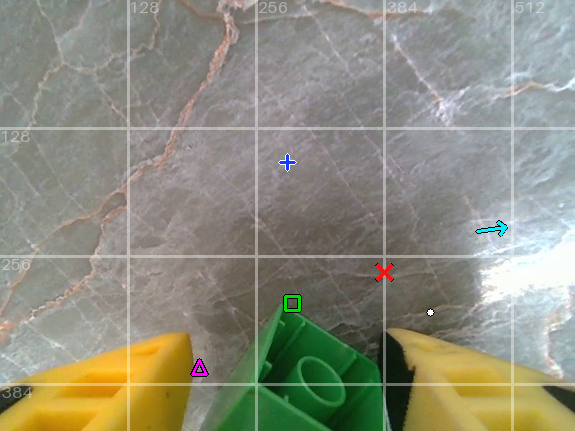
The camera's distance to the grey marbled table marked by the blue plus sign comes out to 9 cm.
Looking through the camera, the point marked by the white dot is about 9 cm away.
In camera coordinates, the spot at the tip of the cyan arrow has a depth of 8 cm.
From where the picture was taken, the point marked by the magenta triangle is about 11 cm away.
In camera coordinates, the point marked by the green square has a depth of 10 cm.
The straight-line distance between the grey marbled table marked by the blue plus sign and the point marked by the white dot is 5 cm.
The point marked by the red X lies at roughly 9 cm from the camera.
